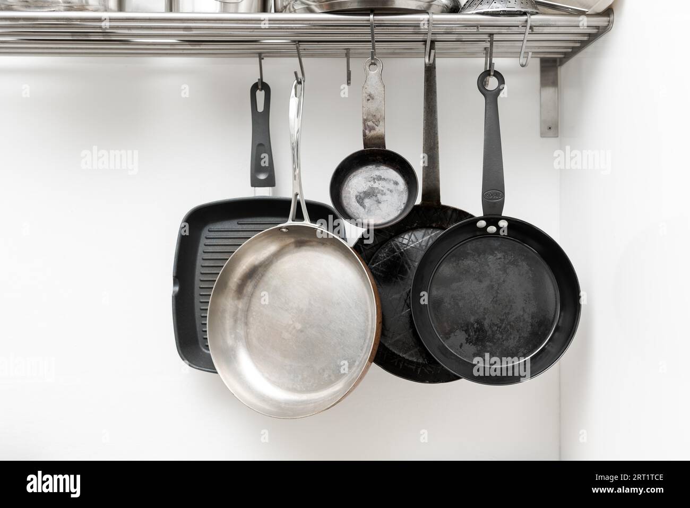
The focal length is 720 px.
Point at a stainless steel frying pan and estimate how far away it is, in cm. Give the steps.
Pixel: (294, 311)
Opposite edges: (289, 416), (302, 79)
Apparent size = sqrt((302 - 289)^2 + (416 - 79)^2) = 337 px
Real size ≈ 53.5 cm
Distance = focal length * real size / apparent size = 720 * 53.5 / 337 = 114.3 cm
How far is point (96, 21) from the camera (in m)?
1.030
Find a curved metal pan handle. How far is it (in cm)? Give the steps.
Pixel: (492, 147)
Opposite edges: (489, 70), (493, 214)
Apparent size = sqrt((493 - 489)^2 + (214 - 70)^2) = 144 px
Real size ≈ 21.3 cm
Distance = focal length * real size / apparent size = 720 * 21.3 / 144 = 106.5 cm
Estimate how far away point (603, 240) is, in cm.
106.3
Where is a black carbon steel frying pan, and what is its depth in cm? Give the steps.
Pixel: (404, 261)
Opposite edges: (396, 374), (432, 43)
Apparent size = sqrt((432 - 396)^2 + (374 - 43)^2) = 333 px
Real size ≈ 53.6 cm
Distance = focal length * real size / apparent size = 720 * 53.6 / 333 = 115.9 cm
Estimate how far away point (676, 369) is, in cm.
91.2
